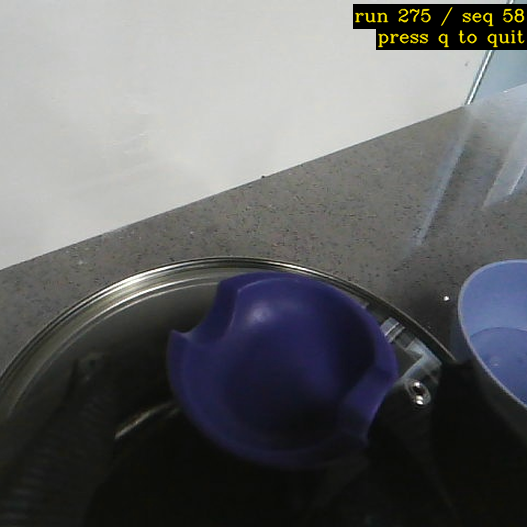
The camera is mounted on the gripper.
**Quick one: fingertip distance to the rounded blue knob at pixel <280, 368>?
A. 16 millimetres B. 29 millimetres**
B

